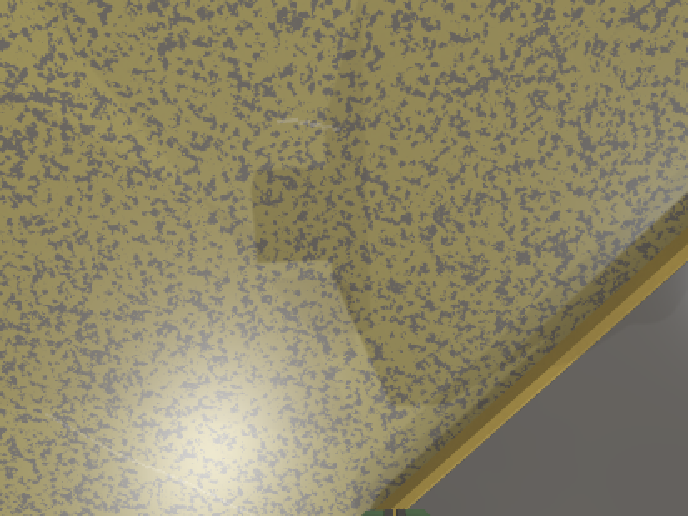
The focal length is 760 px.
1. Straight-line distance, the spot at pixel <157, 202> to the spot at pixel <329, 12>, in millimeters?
52
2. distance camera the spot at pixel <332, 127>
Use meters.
0.153
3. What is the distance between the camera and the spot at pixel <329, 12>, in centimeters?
14.4
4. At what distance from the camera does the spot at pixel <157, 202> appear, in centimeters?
16.0
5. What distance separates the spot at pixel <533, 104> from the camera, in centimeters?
15.0
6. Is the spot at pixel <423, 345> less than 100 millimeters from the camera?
no
